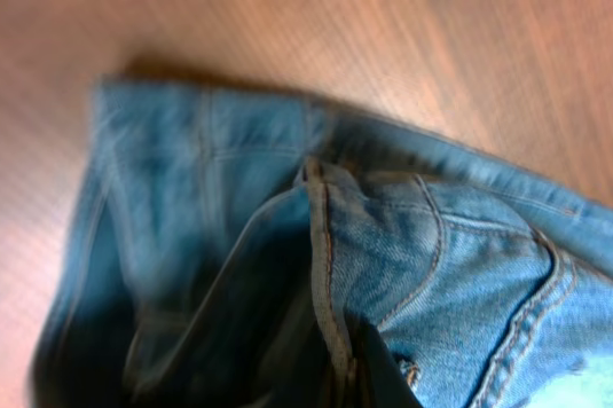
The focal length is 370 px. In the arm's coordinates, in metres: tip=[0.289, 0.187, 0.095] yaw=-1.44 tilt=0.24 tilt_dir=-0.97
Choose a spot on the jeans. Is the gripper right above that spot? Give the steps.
Jeans: pixel (282, 216)
Spot straight below the gripper: (301, 204)
Gap right in the image: about -0.012 m
Gap up in the image: about 0.005 m, after correcting for the viewing angle (in raw pixels, the point is below the landing spot)
Image right, in the arm's axes = (cos(yaw), sin(yaw)) = (cos(-1.44), sin(-1.44)) = (0.130, -0.991)
Image up, in the arm's axes = (-sin(yaw), cos(yaw)) = (0.991, 0.130)
Move = gap right * image right + gap up * image up = -0.012 * (0.130, -0.991) + 0.005 * (0.991, 0.130) = (0.003, 0.013) m
New position = tip + move = (0.289, 0.187) + (0.003, 0.013) = (0.292, 0.200) m
Distance to move = sqrt(0.003^2 + 0.013^2) = 0.013 m
Lined up (within 0.02 m)? 0.013 < 0.02, so yes
